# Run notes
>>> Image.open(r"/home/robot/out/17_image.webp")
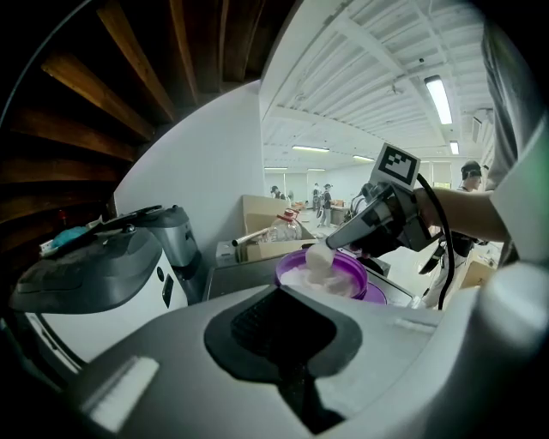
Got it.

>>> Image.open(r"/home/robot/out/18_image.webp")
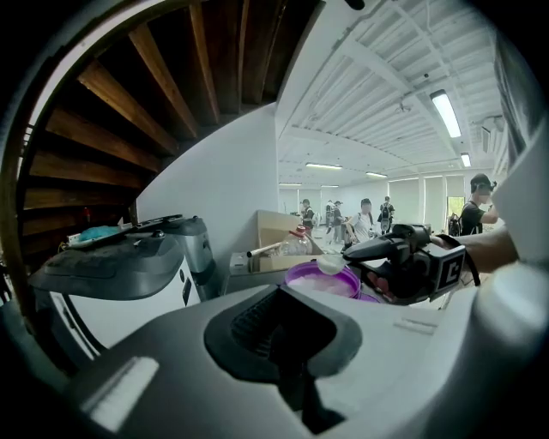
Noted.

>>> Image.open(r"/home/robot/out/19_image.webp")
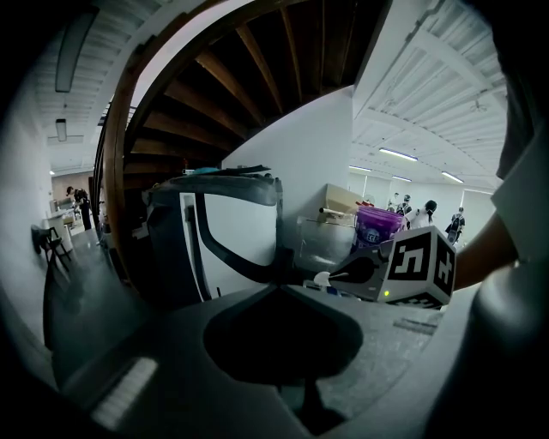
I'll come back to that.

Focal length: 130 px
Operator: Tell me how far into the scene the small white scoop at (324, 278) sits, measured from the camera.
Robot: approximately 0.25 meters
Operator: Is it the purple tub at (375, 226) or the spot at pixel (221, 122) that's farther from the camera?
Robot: the spot at pixel (221, 122)
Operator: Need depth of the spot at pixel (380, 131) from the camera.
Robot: approximately 2.06 meters
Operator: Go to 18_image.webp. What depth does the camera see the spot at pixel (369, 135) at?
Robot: approximately 2.01 meters
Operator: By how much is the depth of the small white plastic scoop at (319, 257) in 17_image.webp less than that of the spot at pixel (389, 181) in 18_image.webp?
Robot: 3.87 meters
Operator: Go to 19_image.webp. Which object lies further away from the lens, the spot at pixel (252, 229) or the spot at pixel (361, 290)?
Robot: the spot at pixel (252, 229)
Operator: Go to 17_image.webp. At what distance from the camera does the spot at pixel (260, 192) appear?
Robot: approximately 1.45 meters
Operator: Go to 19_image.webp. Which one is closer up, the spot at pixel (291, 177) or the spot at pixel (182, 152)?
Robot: the spot at pixel (182, 152)
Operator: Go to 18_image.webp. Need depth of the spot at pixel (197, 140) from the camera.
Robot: approximately 1.13 meters
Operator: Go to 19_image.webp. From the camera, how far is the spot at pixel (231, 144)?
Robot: approximately 1.55 meters
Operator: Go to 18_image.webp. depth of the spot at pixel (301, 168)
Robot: approximately 4.03 meters
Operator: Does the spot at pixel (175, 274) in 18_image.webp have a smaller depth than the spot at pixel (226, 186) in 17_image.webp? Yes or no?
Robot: yes
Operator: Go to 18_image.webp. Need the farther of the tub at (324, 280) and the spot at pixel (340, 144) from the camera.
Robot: the spot at pixel (340, 144)
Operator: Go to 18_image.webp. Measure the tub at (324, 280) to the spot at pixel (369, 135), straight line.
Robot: approximately 3.10 meters
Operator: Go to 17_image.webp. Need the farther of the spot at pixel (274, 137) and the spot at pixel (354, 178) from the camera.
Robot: the spot at pixel (354, 178)
